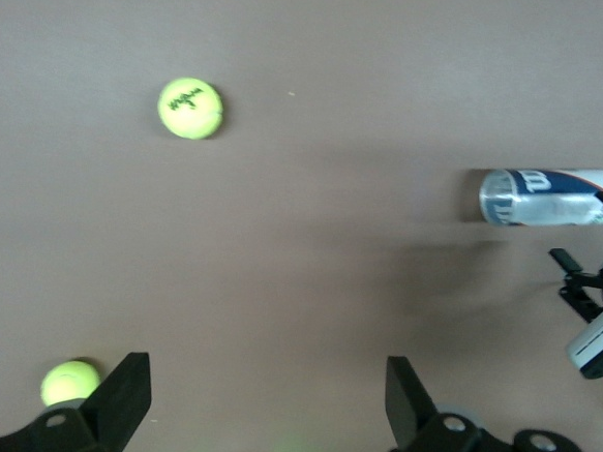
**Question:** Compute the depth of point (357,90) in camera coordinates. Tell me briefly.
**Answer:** 51.3 centimeters or so.

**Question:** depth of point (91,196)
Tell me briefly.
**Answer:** Estimated at 51.8 centimeters.

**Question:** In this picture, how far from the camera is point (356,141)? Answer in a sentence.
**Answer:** I'd say 53.0 centimeters.

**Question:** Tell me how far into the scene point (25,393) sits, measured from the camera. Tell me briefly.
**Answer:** Roughly 58.8 centimeters from the viewpoint.

